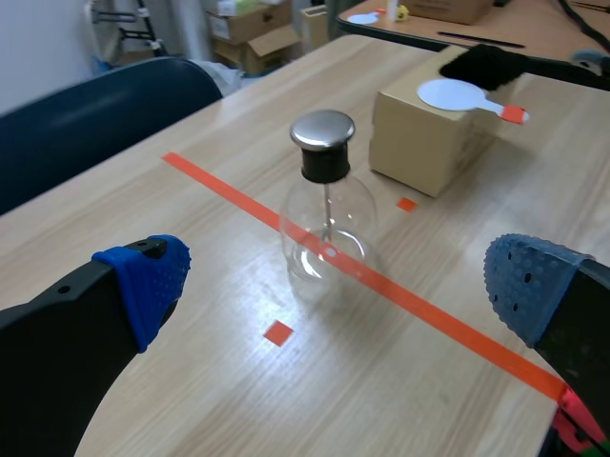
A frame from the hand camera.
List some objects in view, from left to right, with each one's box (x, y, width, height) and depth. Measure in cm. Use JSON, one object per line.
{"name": "dark blue chair", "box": [0, 57, 221, 158], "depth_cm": 52.1}
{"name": "brown cardboard box", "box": [112, 50, 43, 17], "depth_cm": 197.5}
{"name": "brown cardboard box", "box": [206, 0, 86, 45], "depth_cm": 208.1}
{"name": "brown cardboard box", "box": [214, 25, 85, 50], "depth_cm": 210.8}
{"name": "clear glass bottle", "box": [280, 110, 96, 172], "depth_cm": 31.4}
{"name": "brown cardboard box", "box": [300, 5, 29, 48], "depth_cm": 185.5}
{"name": "brown cardboard box", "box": [369, 47, 146, 149], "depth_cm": 41.3}
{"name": "white paper paddle", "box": [417, 79, 113, 45], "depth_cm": 40.0}

